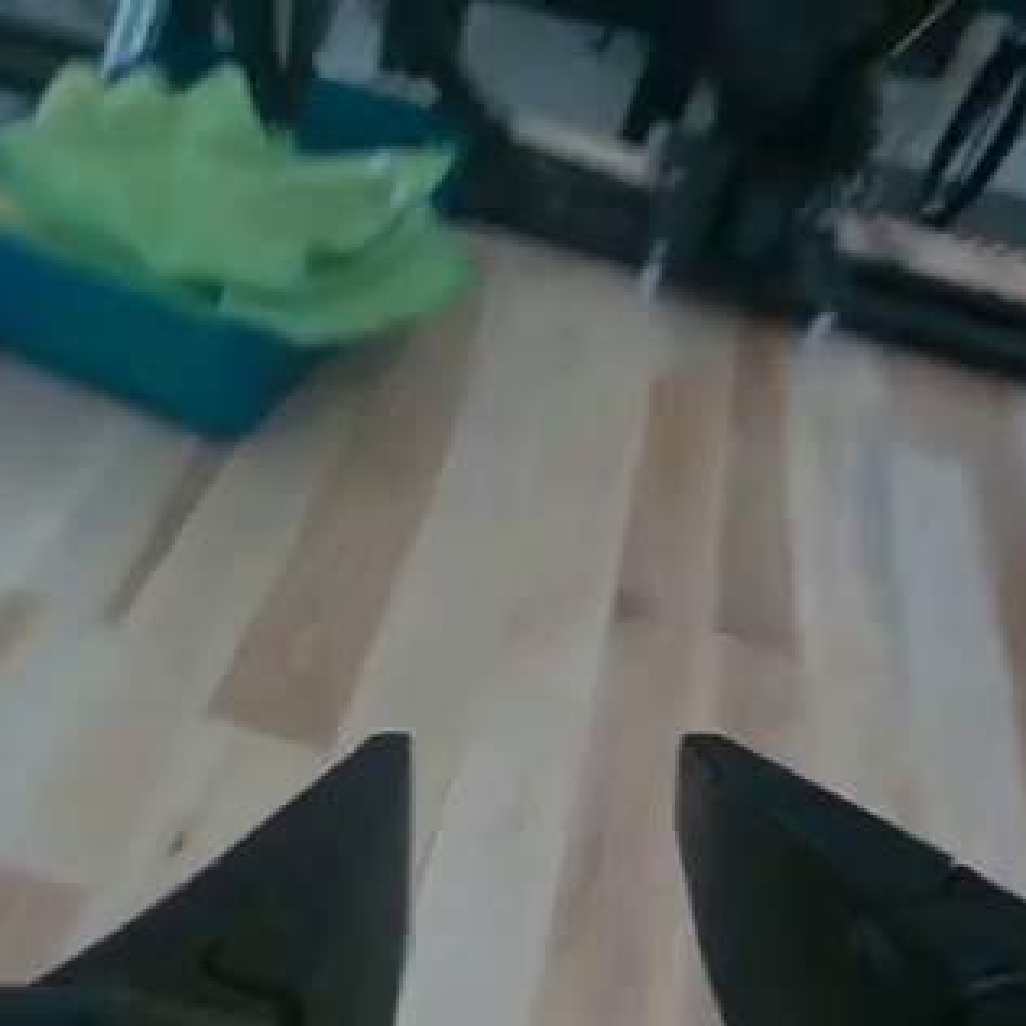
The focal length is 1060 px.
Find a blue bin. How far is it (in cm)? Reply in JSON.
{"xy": [141, 345], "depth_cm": 44.7}
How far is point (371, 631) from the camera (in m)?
0.408
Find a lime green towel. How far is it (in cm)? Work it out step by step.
Location: (150, 183)
Edge pixels: (26, 120), (465, 278)
Span in the image = √((465 - 26)² + (278 - 120)²) = 467 px
Real span ≈ 21.1 cm
Depth = focal length · real span / span in the image = 1060 · 21.1 / 467 = 47.9 cm
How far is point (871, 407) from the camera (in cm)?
58.7
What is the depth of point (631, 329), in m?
0.599
